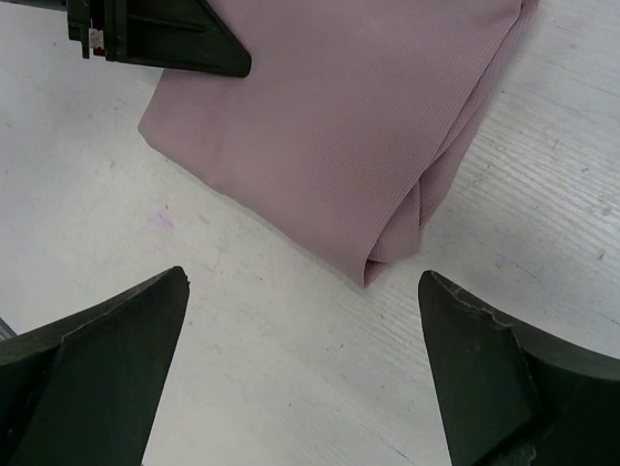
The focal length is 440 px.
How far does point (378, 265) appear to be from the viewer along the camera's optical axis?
259mm

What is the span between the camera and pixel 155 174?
1.104 feet

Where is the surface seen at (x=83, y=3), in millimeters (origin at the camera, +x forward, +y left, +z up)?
(214, 112, 113)

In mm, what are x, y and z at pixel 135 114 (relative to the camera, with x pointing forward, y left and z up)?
(343, 137, 93)

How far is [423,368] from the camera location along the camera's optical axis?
25.3 cm

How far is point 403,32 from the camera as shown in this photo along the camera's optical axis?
23.7 centimetres

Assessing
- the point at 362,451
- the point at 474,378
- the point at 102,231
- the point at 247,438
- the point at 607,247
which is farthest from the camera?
the point at 102,231

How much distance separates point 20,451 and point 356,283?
0.208m

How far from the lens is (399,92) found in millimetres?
238

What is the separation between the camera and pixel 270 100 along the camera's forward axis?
0.270 metres

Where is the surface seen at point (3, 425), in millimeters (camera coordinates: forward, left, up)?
(66, 46, -29)

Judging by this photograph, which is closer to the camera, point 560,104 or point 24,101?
point 560,104

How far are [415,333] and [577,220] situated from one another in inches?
4.16

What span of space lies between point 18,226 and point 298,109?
318 mm

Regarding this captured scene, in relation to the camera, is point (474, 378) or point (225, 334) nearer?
point (474, 378)

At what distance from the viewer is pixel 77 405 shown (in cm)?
8.5

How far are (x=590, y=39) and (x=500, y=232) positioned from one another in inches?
4.10

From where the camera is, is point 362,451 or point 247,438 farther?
point 247,438

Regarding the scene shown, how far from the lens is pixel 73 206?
0.379 meters

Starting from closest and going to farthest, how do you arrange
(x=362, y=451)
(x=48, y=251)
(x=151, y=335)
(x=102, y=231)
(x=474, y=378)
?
1. (x=474, y=378)
2. (x=151, y=335)
3. (x=362, y=451)
4. (x=102, y=231)
5. (x=48, y=251)

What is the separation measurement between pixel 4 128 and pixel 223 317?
0.979 feet

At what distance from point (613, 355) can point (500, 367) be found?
0.174 metres

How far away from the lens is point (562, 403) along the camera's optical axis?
6.2cm
